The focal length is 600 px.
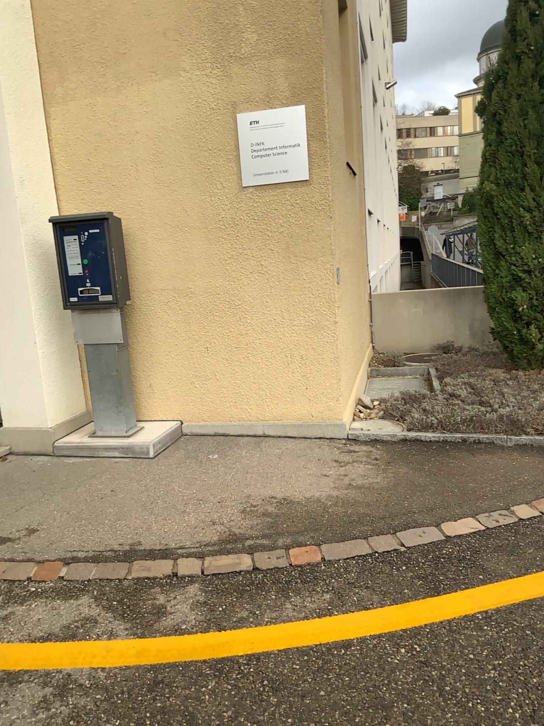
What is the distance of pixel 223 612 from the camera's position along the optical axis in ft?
8.40

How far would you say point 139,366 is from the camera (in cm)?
489

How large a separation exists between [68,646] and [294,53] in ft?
12.7

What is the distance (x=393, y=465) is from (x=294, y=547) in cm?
127

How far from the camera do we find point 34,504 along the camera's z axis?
3.71m

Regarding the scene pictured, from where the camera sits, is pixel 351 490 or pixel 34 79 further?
pixel 34 79

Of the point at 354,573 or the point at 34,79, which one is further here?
the point at 34,79

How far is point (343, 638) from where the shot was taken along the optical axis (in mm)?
2355

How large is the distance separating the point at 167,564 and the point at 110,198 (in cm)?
293

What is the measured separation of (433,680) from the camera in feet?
6.98

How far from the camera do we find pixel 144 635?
2426mm

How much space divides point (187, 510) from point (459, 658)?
177cm

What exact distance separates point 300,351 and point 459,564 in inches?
83.3

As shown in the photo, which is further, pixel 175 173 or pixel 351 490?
pixel 175 173

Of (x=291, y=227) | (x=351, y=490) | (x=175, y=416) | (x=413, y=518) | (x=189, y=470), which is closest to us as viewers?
(x=413, y=518)

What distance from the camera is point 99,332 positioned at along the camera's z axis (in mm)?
4570

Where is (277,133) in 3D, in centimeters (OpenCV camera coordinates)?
(5, -159, 433)

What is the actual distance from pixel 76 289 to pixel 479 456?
10.2ft

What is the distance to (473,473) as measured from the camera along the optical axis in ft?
12.7

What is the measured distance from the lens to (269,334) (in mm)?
4629

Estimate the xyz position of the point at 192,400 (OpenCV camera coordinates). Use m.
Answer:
(-0.63, 0.36, 4.84)

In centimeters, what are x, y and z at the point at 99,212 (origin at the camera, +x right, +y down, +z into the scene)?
(-134, -111, 469)

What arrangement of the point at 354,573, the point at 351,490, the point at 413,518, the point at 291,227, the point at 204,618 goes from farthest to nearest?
the point at 291,227, the point at 351,490, the point at 413,518, the point at 354,573, the point at 204,618
